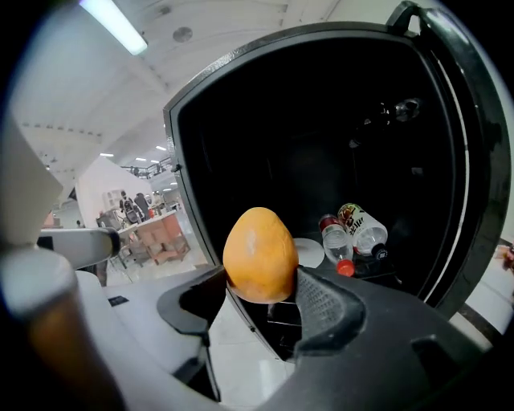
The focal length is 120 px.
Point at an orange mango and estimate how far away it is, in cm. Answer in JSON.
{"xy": [260, 255], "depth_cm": 9.5}
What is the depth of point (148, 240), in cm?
183.6
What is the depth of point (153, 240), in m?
1.837
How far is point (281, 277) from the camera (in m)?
0.093
